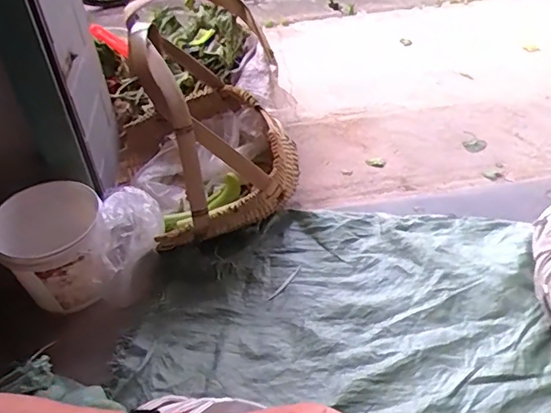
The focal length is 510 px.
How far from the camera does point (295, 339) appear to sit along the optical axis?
0.94 m

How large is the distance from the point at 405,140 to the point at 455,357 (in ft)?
2.20

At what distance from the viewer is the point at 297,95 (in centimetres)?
164.7

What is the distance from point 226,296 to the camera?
988 mm

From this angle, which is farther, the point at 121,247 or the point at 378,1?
the point at 378,1

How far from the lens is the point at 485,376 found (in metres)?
0.88

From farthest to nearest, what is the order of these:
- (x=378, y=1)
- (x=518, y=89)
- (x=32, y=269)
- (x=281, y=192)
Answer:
(x=378, y=1) → (x=518, y=89) → (x=281, y=192) → (x=32, y=269)

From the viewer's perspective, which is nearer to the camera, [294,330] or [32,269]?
[32,269]

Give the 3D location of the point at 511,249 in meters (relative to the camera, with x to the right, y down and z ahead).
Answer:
(0.483, 0.088, 1.067)

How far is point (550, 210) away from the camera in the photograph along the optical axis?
103.5 cm

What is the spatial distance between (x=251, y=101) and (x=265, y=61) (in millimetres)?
225

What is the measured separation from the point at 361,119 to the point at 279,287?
0.70 m

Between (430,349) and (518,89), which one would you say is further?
(518,89)

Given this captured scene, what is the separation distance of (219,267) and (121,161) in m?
0.41

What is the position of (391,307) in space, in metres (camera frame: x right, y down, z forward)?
(0.220, 0.193, 0.983)

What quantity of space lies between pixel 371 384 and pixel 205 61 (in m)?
0.94

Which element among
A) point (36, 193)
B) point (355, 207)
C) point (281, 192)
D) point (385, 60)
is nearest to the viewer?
point (36, 193)

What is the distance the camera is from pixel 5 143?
1.00 meters

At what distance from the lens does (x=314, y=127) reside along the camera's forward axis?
58.09 inches

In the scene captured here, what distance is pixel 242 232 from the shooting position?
3.471 ft

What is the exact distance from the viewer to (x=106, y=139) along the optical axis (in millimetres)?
1163

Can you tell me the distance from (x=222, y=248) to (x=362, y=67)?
40.95 inches

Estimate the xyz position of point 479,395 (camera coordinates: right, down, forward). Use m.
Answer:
(0.333, 0.310, 0.850)
